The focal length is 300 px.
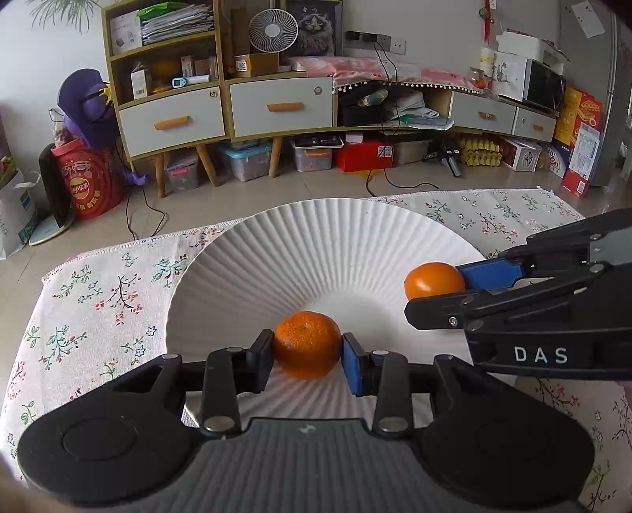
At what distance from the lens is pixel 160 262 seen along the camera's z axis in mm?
243

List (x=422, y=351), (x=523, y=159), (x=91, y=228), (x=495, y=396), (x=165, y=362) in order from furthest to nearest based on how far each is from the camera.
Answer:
(x=523, y=159)
(x=91, y=228)
(x=422, y=351)
(x=165, y=362)
(x=495, y=396)

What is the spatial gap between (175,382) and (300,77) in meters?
1.026

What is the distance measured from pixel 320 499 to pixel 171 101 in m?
1.044

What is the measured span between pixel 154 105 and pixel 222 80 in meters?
0.239

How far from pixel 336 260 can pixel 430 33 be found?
1500 mm

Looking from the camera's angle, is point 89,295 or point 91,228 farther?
point 91,228

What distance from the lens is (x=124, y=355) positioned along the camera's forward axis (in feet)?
0.559

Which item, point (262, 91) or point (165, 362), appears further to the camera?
point (262, 91)

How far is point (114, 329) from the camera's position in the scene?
187 mm

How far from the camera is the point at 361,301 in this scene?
0.670 feet

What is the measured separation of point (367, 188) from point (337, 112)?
1.007ft

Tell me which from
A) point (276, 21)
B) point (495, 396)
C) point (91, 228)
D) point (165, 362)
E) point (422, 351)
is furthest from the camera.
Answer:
point (91, 228)

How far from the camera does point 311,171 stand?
115.2cm

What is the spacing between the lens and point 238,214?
923 mm

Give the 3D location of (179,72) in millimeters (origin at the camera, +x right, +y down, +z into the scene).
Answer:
(-492, -686, 843)

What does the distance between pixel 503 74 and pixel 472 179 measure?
70.3 cm

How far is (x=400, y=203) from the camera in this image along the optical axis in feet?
1.039

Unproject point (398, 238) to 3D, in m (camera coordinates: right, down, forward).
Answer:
(0.064, -0.014, 0.222)

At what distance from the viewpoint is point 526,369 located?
71mm

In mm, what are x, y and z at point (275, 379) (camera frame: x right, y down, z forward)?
(-22, 66, 149)

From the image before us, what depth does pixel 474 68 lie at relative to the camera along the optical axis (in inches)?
46.00

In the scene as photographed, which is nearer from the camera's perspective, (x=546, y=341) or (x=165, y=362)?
(x=546, y=341)
